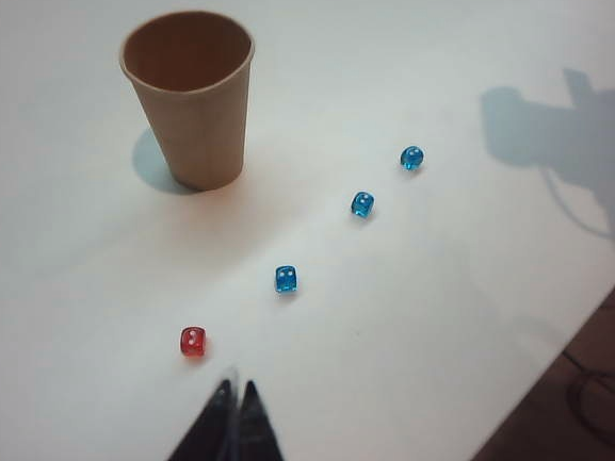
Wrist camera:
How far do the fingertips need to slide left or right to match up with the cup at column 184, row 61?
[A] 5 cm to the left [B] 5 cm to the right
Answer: A
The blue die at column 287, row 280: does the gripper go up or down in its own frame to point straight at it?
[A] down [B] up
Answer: A
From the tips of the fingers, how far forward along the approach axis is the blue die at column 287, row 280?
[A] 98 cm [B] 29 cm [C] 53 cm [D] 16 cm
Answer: D
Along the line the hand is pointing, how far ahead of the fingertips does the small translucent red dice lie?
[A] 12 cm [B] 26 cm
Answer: A
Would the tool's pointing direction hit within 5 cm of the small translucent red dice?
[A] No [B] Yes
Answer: A
